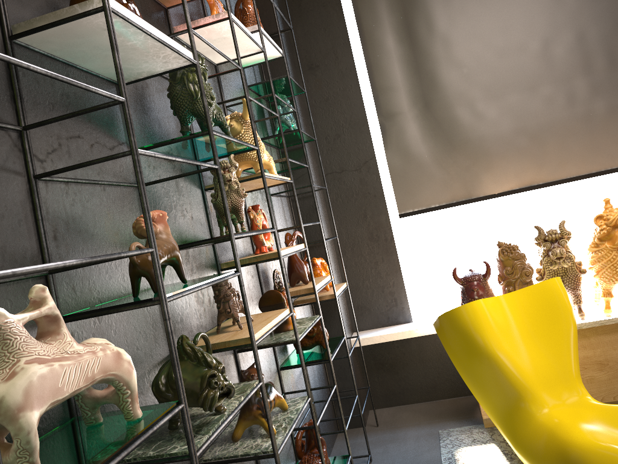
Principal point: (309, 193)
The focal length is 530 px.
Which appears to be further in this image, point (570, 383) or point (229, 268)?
point (570, 383)

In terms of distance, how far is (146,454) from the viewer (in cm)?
118

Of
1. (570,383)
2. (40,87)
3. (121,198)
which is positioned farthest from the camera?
(570,383)

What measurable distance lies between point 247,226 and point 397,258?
60.2 inches

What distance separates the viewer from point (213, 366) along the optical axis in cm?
128

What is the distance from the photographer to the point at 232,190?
1879mm

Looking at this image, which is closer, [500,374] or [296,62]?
[500,374]

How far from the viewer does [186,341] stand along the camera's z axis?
131 cm

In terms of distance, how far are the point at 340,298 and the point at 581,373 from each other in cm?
151

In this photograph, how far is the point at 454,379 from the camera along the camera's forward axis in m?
3.73

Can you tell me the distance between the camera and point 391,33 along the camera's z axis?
388 centimetres

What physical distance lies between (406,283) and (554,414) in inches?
74.9

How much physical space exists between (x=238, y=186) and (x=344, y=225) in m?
2.11

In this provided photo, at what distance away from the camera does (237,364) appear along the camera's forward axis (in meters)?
2.15

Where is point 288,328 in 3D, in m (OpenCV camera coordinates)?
(-0.09, 0.59, 2.33)

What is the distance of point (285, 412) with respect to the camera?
194 centimetres

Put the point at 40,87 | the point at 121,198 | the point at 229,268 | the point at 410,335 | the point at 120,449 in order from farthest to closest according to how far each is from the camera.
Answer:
1. the point at 410,335
2. the point at 229,268
3. the point at 121,198
4. the point at 40,87
5. the point at 120,449

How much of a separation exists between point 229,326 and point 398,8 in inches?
111

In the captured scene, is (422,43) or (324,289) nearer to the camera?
(324,289)

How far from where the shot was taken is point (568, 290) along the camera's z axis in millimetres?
3053

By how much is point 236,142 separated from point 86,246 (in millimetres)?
700

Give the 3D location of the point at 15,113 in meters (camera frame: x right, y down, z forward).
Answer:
(-0.68, -0.18, 1.23)

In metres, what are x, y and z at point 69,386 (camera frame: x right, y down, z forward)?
(-0.41, 0.33, 0.90)
